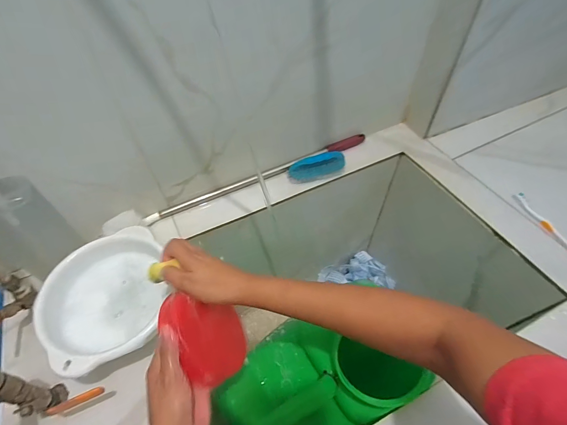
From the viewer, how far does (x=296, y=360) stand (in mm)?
482

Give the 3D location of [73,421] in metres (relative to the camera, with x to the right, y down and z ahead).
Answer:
(-0.297, 0.295, 0.422)

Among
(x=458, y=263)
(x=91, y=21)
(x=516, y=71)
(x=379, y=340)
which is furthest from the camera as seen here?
(x=516, y=71)

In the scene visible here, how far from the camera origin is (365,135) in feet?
2.516

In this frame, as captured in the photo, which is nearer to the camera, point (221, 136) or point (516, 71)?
point (221, 136)

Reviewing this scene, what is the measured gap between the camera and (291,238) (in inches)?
34.53

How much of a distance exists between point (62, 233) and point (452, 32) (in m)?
0.771

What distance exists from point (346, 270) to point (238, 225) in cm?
45.2

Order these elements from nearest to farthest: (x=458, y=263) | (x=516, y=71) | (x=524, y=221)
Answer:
(x=524, y=221) < (x=458, y=263) < (x=516, y=71)

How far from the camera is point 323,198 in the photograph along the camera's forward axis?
2.769ft

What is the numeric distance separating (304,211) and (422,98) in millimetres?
371

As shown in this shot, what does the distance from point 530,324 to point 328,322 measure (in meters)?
0.445

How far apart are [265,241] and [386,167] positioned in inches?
13.61

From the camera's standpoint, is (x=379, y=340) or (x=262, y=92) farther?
(x=262, y=92)

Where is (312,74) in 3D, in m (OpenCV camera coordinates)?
(0.051, -0.246, 0.582)

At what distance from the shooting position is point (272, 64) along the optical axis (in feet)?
1.783

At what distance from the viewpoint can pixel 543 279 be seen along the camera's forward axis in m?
0.557

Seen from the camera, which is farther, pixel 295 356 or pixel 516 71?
pixel 516 71

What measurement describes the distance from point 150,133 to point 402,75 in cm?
54.2

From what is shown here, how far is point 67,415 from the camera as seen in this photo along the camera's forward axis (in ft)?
1.398

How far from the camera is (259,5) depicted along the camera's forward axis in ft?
1.576

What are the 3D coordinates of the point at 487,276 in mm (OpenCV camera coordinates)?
(408, 131, 654)

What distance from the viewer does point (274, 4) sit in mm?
485
